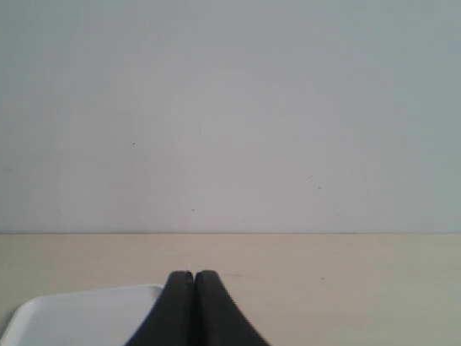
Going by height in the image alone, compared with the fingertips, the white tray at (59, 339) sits lower.
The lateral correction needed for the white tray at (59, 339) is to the left.
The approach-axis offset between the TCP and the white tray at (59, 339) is 29 cm.
